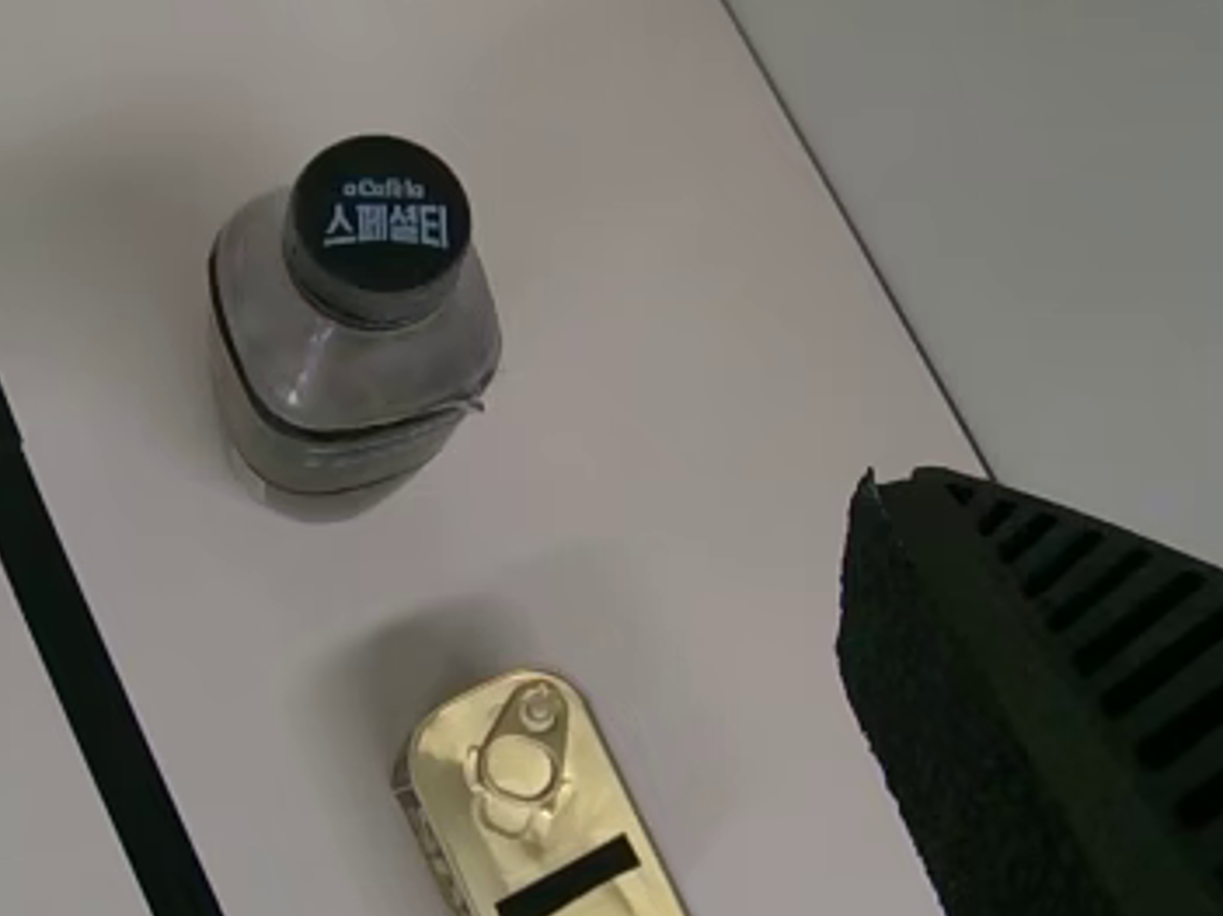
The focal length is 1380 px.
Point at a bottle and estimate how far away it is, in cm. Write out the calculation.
Position in the image: (346, 339)
Edges: (216, 356), (488, 284)
Size in pixels = √((488 − 216)² + (356 − 284)²) = 281 px
Real size ≈ 6.8 cm
Depth = focal length × real size ÷ size in pixels = 1380 × 6.8 ÷ 281 = 33.4 cm
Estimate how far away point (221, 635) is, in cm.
42.2
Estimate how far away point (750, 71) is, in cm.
52.3
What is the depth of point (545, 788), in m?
0.383
